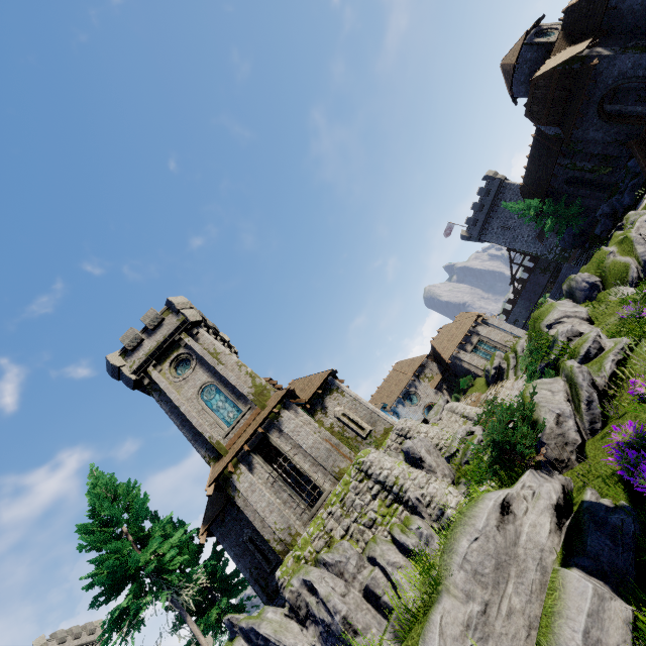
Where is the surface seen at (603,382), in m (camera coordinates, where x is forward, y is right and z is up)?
(9.11, 7.90, -1.67)

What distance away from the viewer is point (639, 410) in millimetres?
7695

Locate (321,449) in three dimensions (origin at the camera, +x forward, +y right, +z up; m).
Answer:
(17.52, -0.08, -6.87)

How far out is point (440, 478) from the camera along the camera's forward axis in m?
14.6

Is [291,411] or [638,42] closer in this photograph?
[291,411]

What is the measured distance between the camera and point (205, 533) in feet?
64.8

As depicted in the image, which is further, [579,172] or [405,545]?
[579,172]

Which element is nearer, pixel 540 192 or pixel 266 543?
pixel 266 543

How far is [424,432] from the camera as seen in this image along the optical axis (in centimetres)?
1859

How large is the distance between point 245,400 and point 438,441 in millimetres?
11819

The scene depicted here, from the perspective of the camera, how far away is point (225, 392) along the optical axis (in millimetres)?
21484

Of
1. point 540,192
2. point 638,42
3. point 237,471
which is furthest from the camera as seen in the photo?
point 540,192

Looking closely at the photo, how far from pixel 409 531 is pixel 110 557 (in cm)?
1468

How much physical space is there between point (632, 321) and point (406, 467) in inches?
416

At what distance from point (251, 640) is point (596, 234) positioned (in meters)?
40.1

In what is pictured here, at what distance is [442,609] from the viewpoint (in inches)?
195

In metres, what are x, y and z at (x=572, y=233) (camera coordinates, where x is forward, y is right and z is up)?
(34.50, 26.68, 9.54)

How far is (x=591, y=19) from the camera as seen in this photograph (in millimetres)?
24703

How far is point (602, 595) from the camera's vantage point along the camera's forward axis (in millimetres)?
4438

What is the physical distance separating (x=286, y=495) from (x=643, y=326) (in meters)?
16.6

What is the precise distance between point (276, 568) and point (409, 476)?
9922 mm

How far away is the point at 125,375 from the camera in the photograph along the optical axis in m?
24.0

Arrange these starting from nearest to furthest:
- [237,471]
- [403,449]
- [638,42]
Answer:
[403,449]
[237,471]
[638,42]
